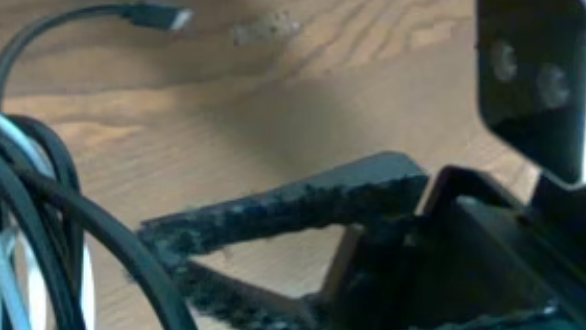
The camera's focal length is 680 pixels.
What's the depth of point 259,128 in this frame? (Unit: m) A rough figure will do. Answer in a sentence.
The estimated depth of point 259,128 from the camera is 0.49 metres.
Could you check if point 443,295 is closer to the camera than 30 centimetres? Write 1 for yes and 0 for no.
1
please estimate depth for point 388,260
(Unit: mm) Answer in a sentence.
The z-distance from the camera to point 388,260 is 191 millimetres.
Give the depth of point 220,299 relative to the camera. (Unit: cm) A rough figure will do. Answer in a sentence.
The z-distance from the camera to point 220,299 is 18 centimetres.
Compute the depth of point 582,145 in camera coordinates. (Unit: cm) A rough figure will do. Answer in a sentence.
The camera is separated from point 582,145 by 14 centimetres.
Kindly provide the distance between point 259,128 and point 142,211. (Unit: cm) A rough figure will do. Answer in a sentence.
The 3D distance between point 259,128 and point 142,211 comes to 13 centimetres.
